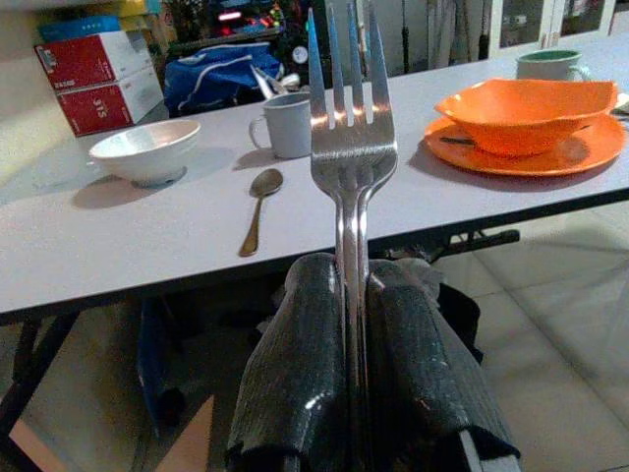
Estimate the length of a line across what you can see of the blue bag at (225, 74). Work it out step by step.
True span ≈ 29.4 cm
Edge pixels: (165, 87), (279, 64)
Span in pixels = sqrt((279 - 165)^2 + (87 - 64)^2) = 116 px
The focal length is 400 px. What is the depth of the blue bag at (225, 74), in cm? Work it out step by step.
Distance = focal length * true span / span in pixels = 400 * 29.4 / 116 = 101.4 cm
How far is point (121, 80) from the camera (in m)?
0.908
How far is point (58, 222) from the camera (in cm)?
51.7
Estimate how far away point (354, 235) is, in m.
0.099
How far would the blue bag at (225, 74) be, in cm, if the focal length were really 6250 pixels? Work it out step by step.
Distance = focal length * true span / span in pixels = 6250 * 29.4 / 116 = 1584.1 cm
